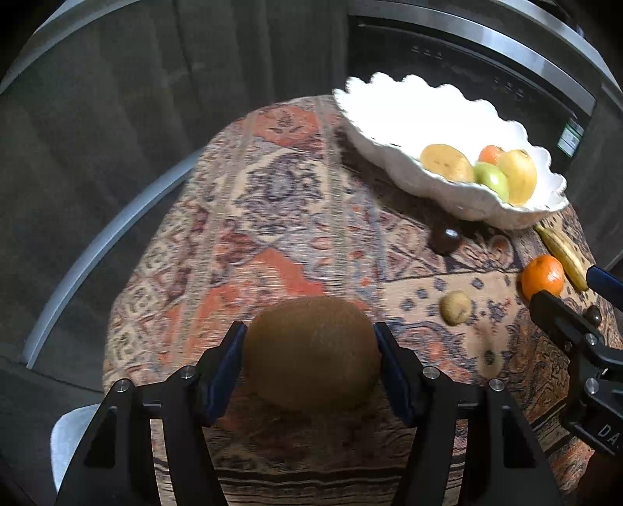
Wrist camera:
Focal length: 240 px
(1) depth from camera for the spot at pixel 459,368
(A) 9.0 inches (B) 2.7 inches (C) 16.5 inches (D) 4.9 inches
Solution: D
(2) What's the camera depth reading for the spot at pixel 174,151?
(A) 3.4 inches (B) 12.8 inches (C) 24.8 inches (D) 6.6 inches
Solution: B
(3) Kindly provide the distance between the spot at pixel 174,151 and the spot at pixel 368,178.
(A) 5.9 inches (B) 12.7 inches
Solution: B
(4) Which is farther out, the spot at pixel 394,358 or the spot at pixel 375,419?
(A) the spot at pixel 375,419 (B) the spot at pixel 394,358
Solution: A
